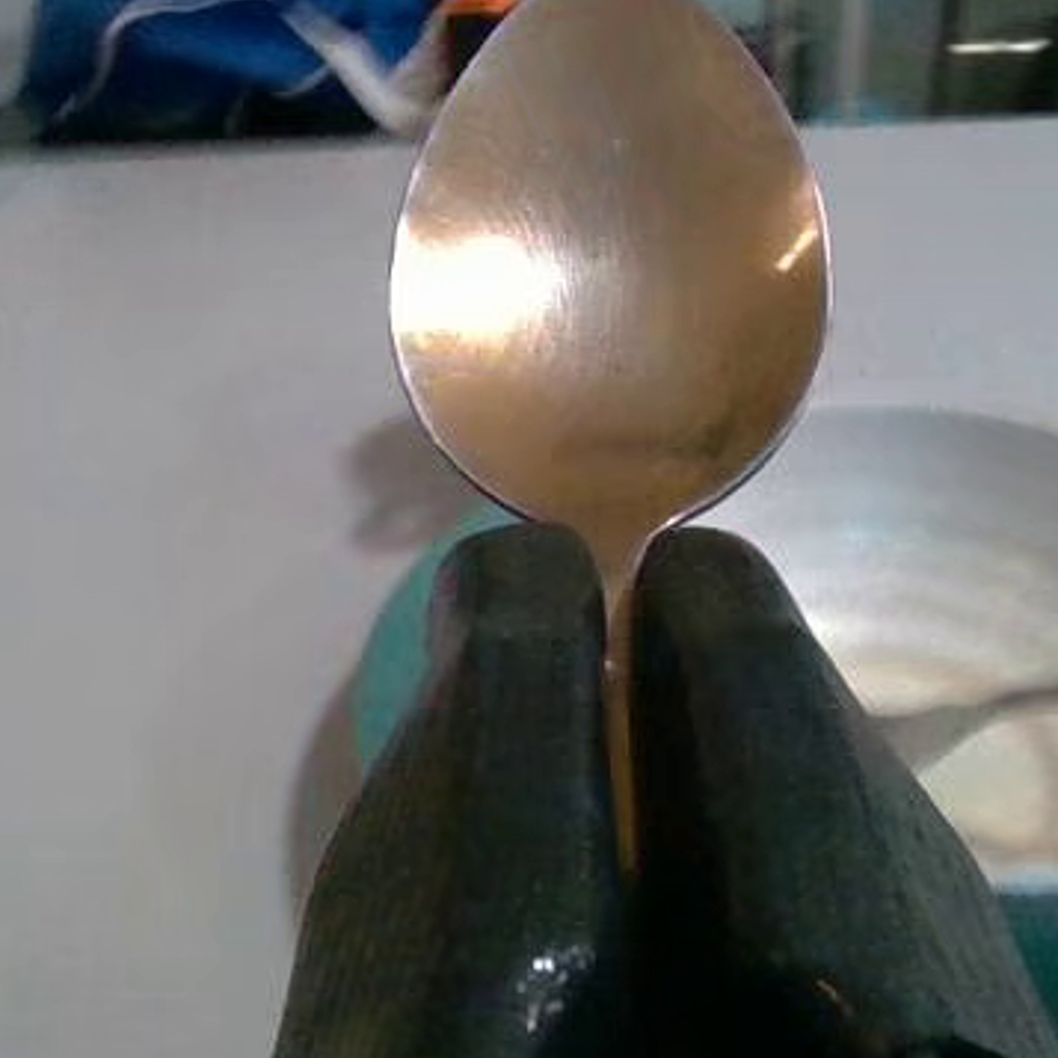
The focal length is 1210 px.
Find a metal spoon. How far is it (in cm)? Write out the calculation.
Location: (606, 250)
Edge pixels: (391, 321), (761, 459)
Span in pixels = √((761 − 391)² + (459 − 321)²) = 395 px
True span ≈ 4.1 cm
Distance from the camera = focal length × true span / span in pixels = 1210 × 4.1 / 395 = 12.6 cm
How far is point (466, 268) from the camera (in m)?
0.126
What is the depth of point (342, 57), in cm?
86.9
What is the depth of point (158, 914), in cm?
25.9
